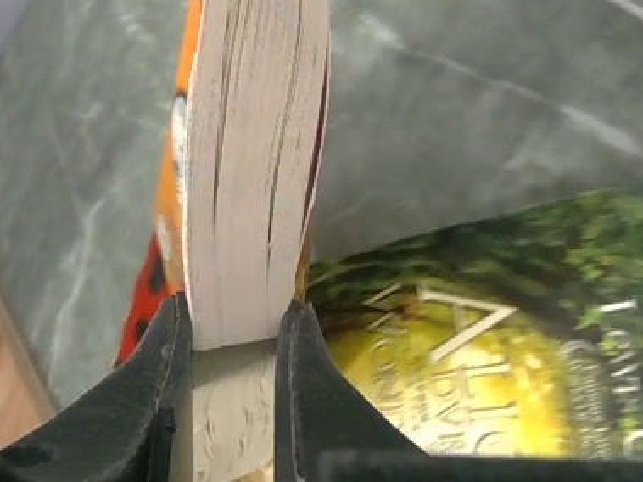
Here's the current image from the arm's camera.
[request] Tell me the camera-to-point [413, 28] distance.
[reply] 323 millimetres
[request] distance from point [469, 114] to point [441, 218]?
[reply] 43 millimetres
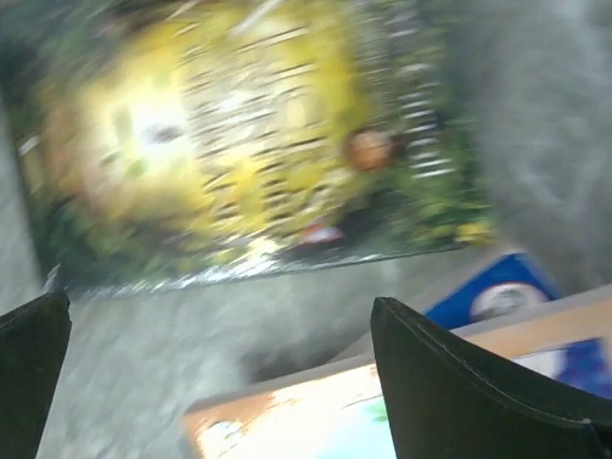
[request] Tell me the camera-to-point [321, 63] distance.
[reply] 215 millimetres
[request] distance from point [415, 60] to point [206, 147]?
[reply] 92 millimetres
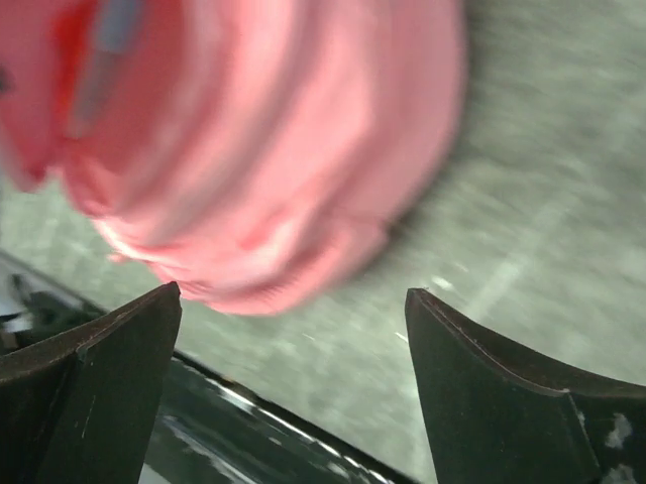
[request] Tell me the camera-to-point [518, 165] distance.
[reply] 256 millimetres
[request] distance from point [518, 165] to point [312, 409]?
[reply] 224 millimetres
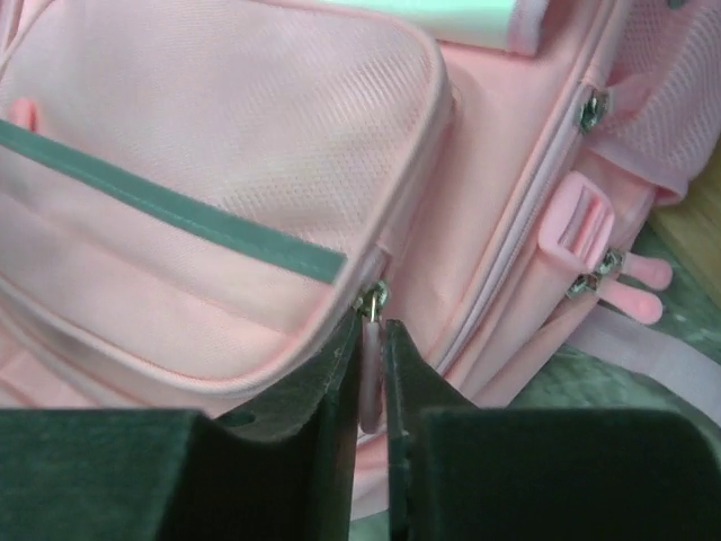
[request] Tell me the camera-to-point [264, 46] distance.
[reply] 170 millimetres
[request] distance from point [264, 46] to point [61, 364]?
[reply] 154 millimetres
